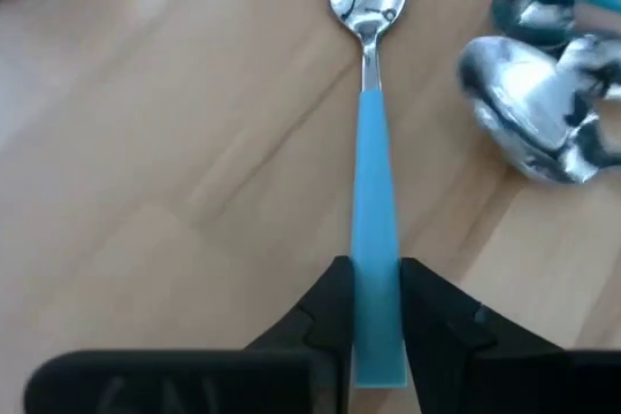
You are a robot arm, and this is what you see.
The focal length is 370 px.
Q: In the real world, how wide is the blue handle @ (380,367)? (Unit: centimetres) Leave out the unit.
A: 1.3
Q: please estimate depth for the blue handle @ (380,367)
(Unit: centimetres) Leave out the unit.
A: 9.0
